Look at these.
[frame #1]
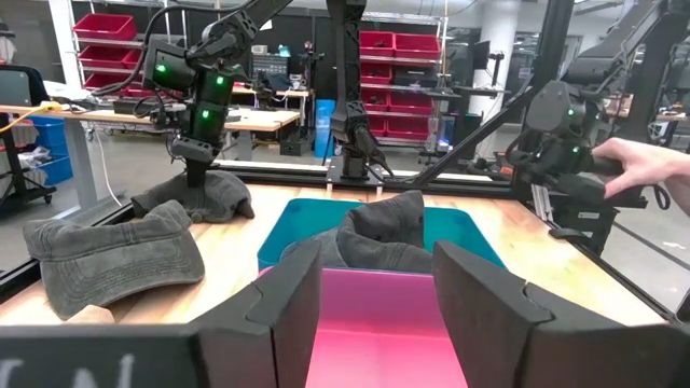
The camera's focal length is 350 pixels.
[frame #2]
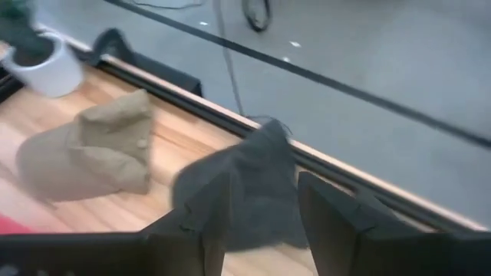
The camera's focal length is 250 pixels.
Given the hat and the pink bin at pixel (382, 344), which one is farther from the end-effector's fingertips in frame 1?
the hat
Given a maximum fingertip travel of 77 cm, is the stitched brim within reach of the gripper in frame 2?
yes
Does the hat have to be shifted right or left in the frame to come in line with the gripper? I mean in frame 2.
right
